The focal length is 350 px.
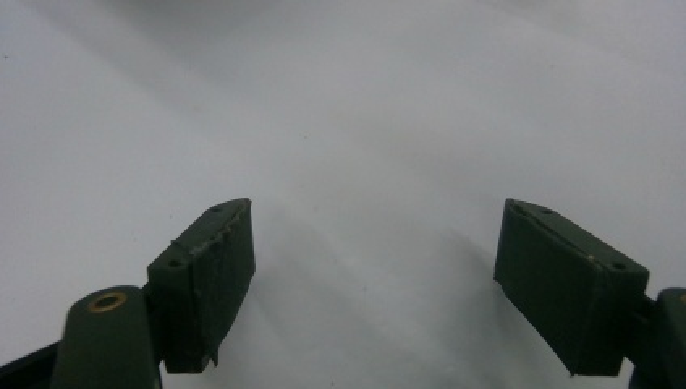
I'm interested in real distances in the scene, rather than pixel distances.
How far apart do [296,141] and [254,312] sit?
0.067 m

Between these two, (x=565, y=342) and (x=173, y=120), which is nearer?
(x=565, y=342)

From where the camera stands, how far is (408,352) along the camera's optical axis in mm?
104

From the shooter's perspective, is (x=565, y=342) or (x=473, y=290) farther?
(x=473, y=290)

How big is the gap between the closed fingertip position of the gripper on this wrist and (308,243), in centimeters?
2.5

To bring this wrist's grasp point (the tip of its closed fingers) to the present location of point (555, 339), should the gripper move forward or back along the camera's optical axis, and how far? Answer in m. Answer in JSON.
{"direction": "back", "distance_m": 0.041}

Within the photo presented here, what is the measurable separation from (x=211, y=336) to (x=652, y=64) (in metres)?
0.215

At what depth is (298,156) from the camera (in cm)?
13.9

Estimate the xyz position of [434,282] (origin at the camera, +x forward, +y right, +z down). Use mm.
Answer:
(114, 30, 29)

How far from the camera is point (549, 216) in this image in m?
0.080

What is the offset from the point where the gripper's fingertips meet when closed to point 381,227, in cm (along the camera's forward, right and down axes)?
(1.2, 0.5, 0.5)

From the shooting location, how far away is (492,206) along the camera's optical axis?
12.8 cm

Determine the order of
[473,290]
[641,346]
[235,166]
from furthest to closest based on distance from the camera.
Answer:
[235,166]
[473,290]
[641,346]

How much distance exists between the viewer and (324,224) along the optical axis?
12.5 cm

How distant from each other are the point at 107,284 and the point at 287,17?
0.478 ft

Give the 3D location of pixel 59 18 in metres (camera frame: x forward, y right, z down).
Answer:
(0.184, -0.149, -0.092)

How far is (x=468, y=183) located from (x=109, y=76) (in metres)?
0.164

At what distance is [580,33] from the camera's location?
17.4 centimetres

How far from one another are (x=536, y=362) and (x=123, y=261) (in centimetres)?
13.4

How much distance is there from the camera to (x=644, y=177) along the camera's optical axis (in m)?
0.134

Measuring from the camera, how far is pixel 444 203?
0.422 feet

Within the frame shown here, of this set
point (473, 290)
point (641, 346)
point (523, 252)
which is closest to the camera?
point (641, 346)

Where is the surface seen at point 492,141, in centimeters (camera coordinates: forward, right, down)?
(14.2, 6.1, -2.1)

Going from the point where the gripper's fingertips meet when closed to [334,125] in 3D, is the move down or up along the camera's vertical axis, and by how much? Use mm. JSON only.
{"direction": "up", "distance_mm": 35}

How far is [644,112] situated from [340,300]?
152mm

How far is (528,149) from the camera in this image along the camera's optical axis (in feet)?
0.461

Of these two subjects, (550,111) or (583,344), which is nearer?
(583,344)
